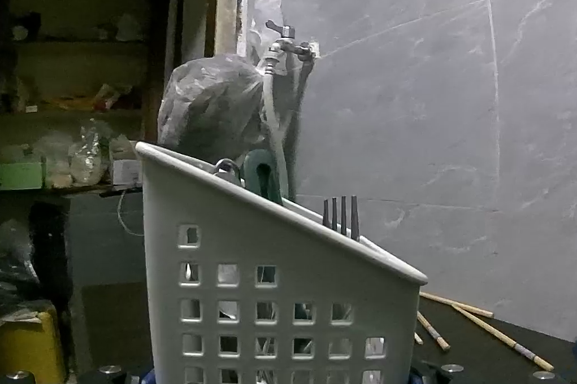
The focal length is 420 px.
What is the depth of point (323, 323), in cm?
10.5
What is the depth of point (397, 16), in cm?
62.6
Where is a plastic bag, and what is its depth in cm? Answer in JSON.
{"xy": [212, 97], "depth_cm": 74.6}
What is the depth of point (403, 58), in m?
0.631
